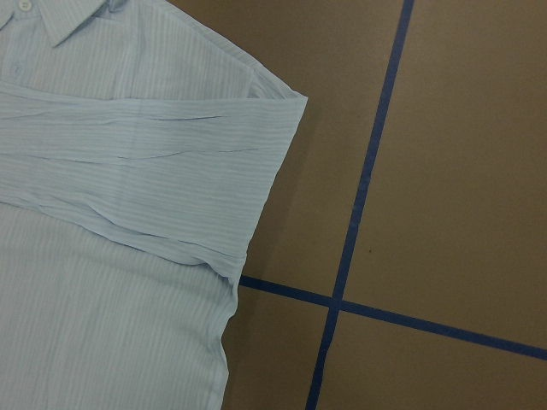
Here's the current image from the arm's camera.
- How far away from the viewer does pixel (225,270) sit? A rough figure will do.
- 14in
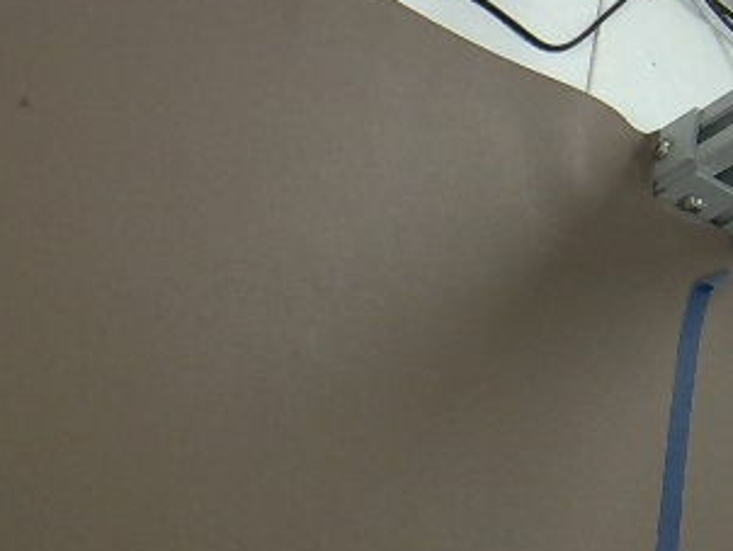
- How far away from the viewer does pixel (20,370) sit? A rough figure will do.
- 13in
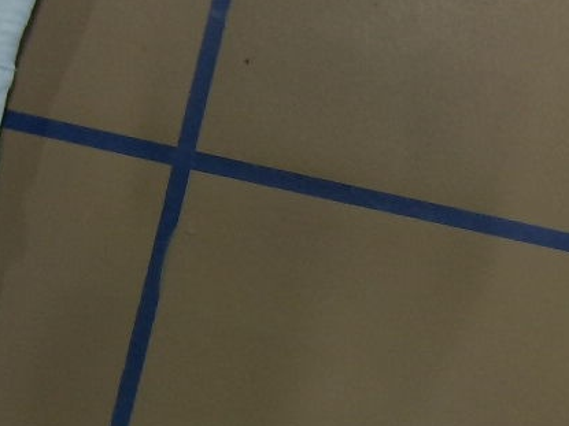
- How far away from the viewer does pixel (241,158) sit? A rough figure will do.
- 13in
